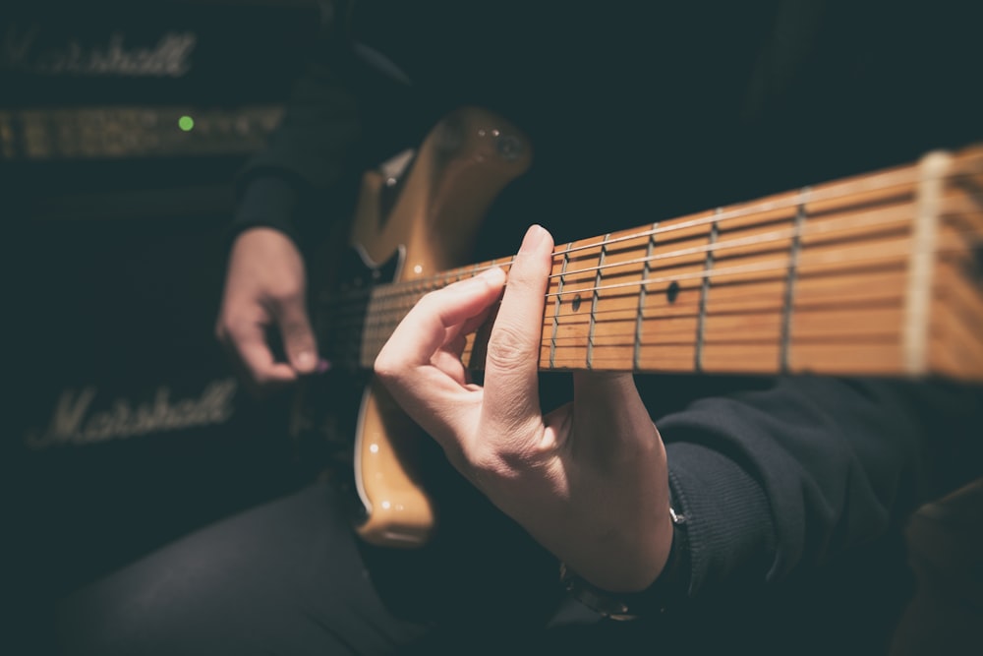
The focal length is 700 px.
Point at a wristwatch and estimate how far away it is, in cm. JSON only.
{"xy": [643, 598], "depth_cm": 35.0}
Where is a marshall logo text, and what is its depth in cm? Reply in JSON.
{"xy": [133, 415], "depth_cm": 83.4}
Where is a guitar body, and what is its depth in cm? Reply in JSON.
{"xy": [412, 256], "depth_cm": 48.8}
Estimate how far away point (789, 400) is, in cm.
36.7
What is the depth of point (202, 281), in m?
0.86
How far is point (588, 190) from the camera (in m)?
0.41
